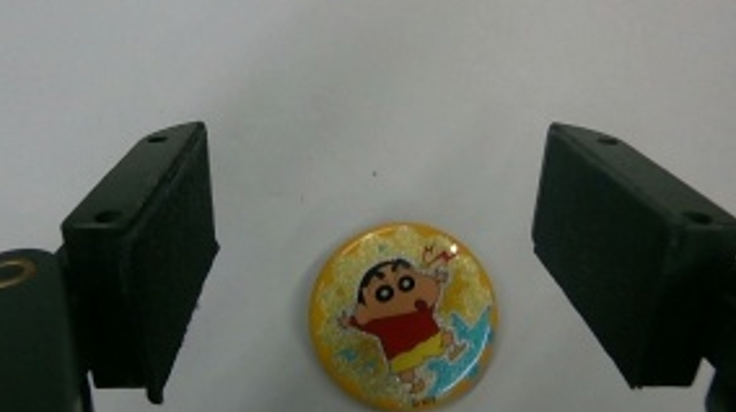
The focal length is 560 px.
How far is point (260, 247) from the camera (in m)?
0.145
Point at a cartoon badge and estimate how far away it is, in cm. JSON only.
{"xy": [402, 309], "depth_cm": 13.2}
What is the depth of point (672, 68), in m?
0.156
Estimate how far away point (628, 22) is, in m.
0.161
